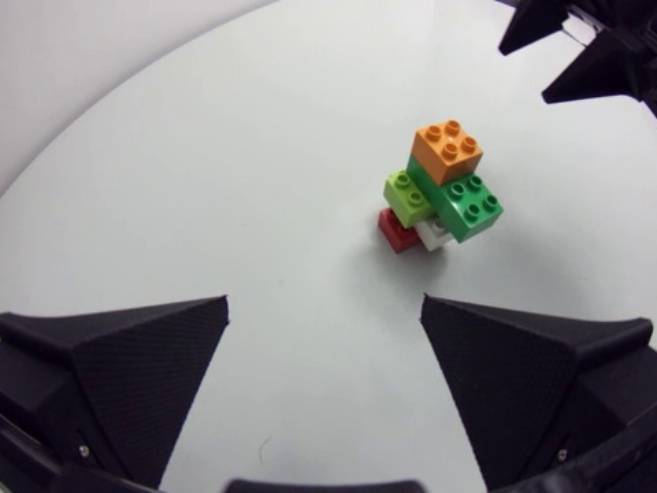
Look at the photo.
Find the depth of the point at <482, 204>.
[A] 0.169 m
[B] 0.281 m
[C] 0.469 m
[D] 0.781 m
A
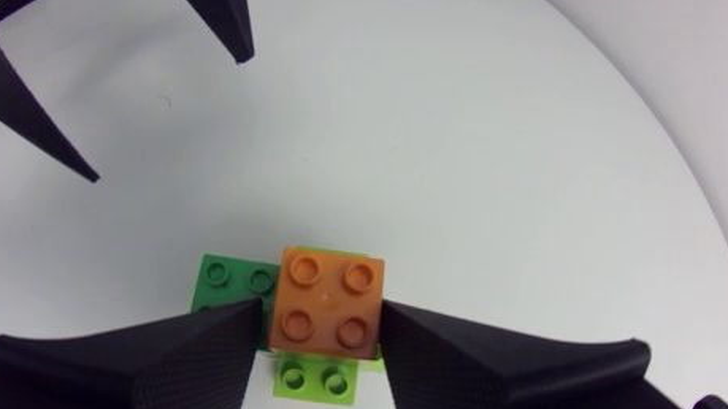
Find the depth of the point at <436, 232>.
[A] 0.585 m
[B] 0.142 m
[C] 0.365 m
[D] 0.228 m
D
